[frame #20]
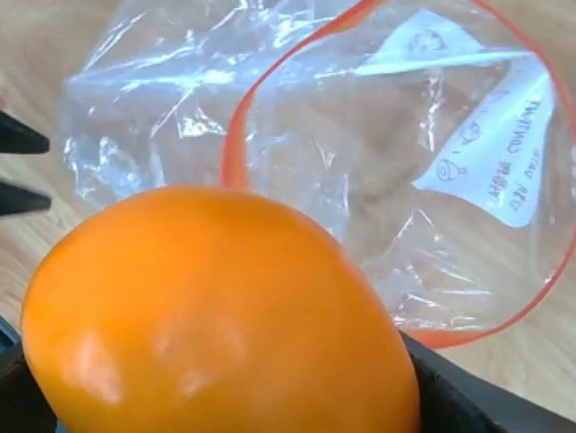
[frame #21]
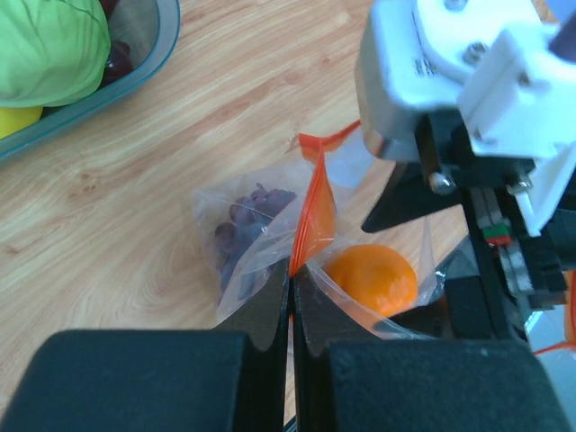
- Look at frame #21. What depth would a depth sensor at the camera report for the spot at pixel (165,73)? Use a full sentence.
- Looking through the camera, the spot at pixel (165,73) is about 333 mm away.
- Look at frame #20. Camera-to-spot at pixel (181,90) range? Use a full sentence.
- In camera coordinates, the spot at pixel (181,90) has a depth of 371 mm.
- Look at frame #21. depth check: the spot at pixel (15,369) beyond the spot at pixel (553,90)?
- Yes
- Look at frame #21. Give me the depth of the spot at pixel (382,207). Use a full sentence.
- The spot at pixel (382,207) has a depth from the camera of 223 mm.
